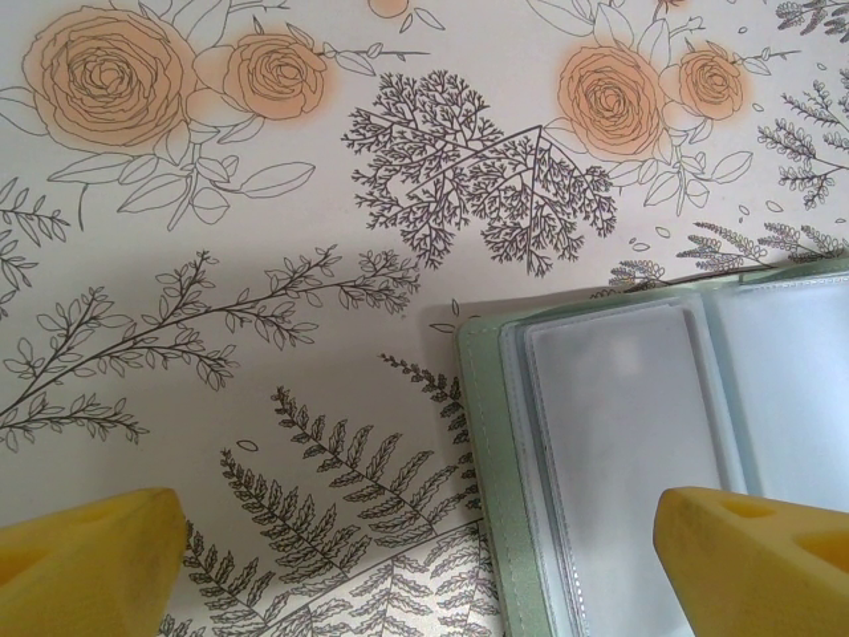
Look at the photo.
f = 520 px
Question: What direction, left or right, puts the gripper in line with the open grey-green card holder at pixel x=598, y=451?
1) left
2) right
Answer: 2)

